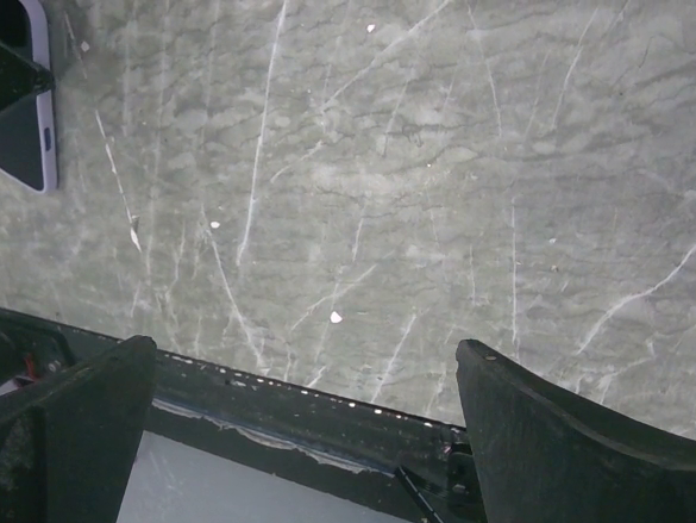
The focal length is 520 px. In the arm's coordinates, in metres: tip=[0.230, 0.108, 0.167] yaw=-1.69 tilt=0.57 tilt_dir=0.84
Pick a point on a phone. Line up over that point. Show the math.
Phone: at (18, 134)
Going straight down, the gripper lands at: (454, 176)
Error right in the picture ≈ -0.332 m
Error up in the picture ≈ -0.015 m, after correcting for the viewing angle (in raw pixels, the point is above the landing spot)
Picture right, in the arm's axes = (cos(yaw), sin(yaw)) = (cos(-1.69), sin(-1.69)) = (-0.119, -0.993)
Picture up, in the arm's axes = (-sin(yaw), cos(yaw)) = (0.993, -0.119)
Move = error right × picture right + error up × picture up = -0.332 × (-0.119, -0.993) + (-0.015) × (0.993, -0.119) = (0.025, 0.331) m
Goal = tip + move = (0.230, 0.108) + (0.025, 0.331) = (0.255, 0.439) m
Length of the move = √(0.025² + 0.331²) = 0.332 m
Lined up already (within 0.02 m)? 0.332 ≥ 0.02, so no
